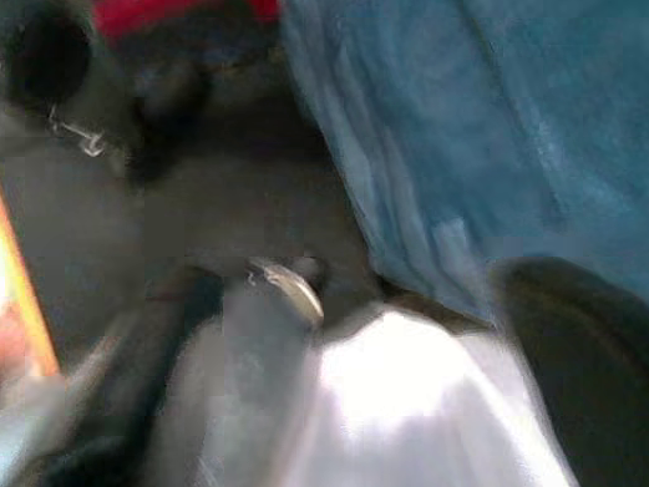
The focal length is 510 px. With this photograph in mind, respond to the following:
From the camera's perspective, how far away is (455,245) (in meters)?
0.279

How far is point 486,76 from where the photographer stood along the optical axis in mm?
193

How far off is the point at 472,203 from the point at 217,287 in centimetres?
18.2

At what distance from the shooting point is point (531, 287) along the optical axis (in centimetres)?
8.5

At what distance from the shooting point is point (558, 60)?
0.153 metres

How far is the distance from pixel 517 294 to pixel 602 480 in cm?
2.9

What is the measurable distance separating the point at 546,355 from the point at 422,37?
0.597 feet

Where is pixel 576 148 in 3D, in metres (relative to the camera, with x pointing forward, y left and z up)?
(0.162, -0.080, 0.030)

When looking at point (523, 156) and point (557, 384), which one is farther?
point (523, 156)

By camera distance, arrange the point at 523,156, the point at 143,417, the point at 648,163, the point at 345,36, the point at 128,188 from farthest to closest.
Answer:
the point at 128,188, the point at 345,36, the point at 523,156, the point at 648,163, the point at 143,417

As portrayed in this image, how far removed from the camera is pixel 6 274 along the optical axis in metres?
0.763

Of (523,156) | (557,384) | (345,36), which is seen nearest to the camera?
(557,384)

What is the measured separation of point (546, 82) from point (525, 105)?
0.57 inches

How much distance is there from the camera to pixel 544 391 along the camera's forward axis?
3.43 inches

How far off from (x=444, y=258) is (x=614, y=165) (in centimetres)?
14.9

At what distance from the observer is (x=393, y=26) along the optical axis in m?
0.248

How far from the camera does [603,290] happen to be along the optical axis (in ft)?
0.249

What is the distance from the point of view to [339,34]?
0.323 meters

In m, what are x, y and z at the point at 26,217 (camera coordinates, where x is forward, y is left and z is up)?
(0.768, 0.465, 0.041)

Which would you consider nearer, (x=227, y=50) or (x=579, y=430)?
(x=579, y=430)

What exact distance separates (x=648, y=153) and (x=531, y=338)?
83 mm

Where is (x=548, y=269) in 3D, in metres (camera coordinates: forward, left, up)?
(0.088, -0.038, -0.004)

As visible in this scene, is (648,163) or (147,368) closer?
(147,368)
